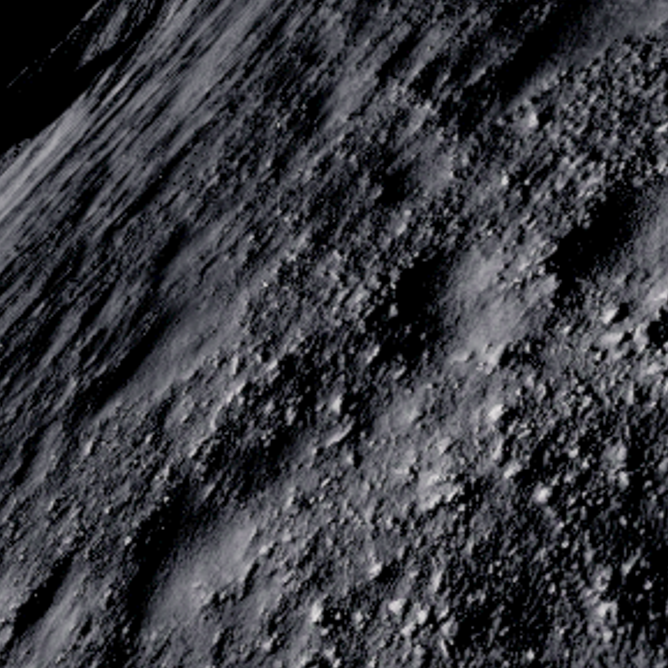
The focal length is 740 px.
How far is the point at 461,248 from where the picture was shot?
4.67m

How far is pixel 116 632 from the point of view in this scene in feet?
13.3

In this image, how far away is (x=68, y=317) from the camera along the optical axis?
28.5ft

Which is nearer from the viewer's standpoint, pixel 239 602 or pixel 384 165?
pixel 239 602

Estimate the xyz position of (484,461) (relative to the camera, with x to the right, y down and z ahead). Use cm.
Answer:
(64, 58, 338)

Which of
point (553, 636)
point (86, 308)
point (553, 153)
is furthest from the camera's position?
point (86, 308)

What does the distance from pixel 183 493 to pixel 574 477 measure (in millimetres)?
2514

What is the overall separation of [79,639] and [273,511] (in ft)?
5.00

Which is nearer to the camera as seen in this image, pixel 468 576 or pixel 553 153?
pixel 468 576

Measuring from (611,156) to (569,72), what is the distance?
118 cm

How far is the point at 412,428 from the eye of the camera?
12.5 ft

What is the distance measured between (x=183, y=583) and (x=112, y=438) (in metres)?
2.13

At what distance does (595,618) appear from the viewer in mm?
2611

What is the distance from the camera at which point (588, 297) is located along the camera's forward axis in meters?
3.74

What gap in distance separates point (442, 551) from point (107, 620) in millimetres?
2224

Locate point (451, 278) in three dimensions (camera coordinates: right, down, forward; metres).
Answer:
(0.65, -0.30, 4.51)

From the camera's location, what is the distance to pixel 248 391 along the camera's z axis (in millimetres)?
5021

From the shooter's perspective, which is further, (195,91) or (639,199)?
(195,91)

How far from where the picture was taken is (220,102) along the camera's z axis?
10881 millimetres

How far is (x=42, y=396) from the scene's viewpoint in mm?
7443

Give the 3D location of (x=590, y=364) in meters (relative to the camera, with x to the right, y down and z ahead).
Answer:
(1.08, 0.15, 3.43)

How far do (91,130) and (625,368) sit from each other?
18.8m

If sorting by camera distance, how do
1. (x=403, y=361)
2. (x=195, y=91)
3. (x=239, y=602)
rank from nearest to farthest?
(x=239, y=602) < (x=403, y=361) < (x=195, y=91)
